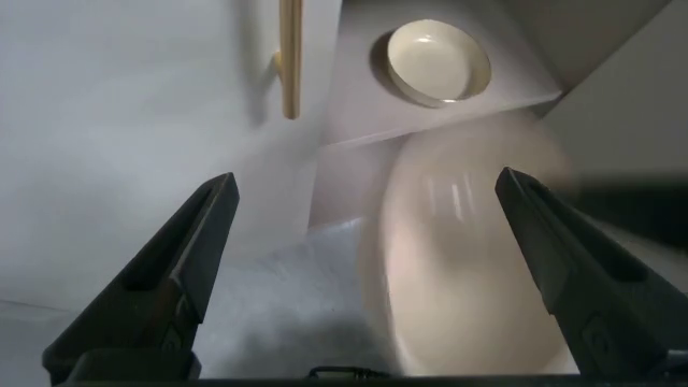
Q: Give me the range from the camera to the slim brass bar handle near (x=290, y=59).
a: 20.4 cm
b: 9.9 cm
A: a
Q: hey which is further back, the pale grey cabinet shelf near (x=355, y=102) or the white cabinet door near (x=141, y=97)
a: the pale grey cabinet shelf
b: the white cabinet door
A: a
Q: 40 cm: is the small round cream dish near (x=440, y=61) farther than that from the camera?
a: No
b: Yes
A: b
